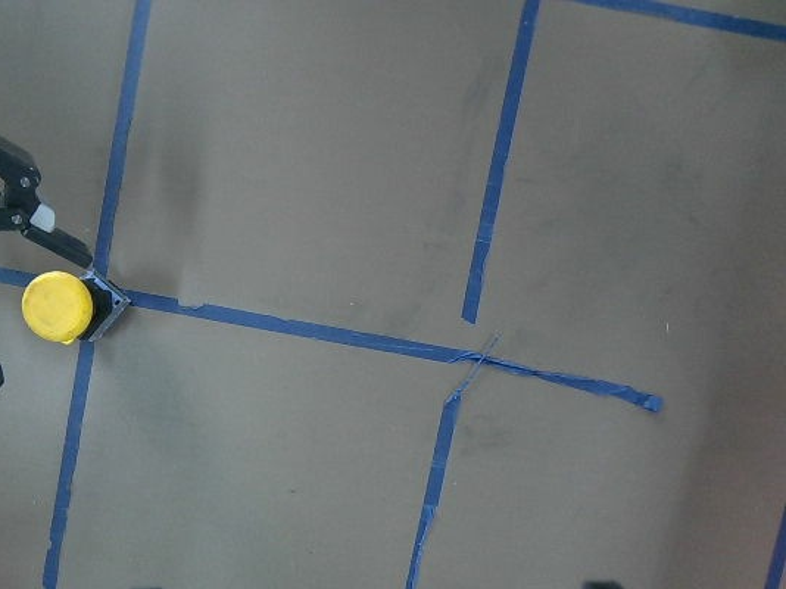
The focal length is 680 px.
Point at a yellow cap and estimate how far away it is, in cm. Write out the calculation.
Pixel: (58, 301)
Edges: (32, 281), (82, 331)
Span in pixels = √((82 - 32)² + (331 - 281)²) = 71 px
Real span ≈ 3.8 cm
Distance from the camera = focal length · real span / span in pixels = 680 · 3.8 / 71 = 36.4 cm
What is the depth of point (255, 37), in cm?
43.6
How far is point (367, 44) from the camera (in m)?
0.435
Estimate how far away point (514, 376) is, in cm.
44.6
